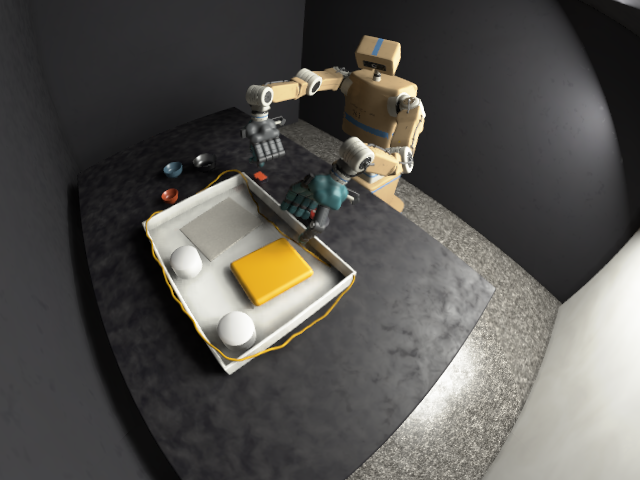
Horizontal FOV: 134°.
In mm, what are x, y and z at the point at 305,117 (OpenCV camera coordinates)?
(-169, -1424, 2964)

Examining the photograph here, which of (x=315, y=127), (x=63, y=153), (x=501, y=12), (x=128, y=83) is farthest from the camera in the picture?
(x=315, y=127)

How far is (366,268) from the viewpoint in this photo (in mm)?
803

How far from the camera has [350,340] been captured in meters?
0.65

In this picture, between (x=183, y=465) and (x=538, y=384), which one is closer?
(x=183, y=465)

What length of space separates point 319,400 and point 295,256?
39.3cm

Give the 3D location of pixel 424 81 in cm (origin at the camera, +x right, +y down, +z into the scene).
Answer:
(79.0, -119.9, 172.8)

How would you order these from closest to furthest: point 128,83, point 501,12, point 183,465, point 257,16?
point 183,465
point 501,12
point 128,83
point 257,16

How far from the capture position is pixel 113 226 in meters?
0.82

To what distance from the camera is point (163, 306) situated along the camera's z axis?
658 mm

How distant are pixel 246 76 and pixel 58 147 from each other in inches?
67.88

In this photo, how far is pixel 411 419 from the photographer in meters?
1.11

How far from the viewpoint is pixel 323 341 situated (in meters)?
0.65

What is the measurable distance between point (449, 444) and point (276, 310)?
1203mm

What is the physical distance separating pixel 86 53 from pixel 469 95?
2.70 meters

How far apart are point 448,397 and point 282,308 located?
1.14 m

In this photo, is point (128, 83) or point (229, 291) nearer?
point (229, 291)

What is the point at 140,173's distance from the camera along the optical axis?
3.399 ft

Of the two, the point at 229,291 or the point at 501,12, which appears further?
the point at 501,12

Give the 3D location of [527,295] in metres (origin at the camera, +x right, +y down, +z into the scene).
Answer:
(1.583, 0.423, 1.642)

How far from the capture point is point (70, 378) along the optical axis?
0.39 metres

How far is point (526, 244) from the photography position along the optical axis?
170.4cm

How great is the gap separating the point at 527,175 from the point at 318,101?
7.047 feet
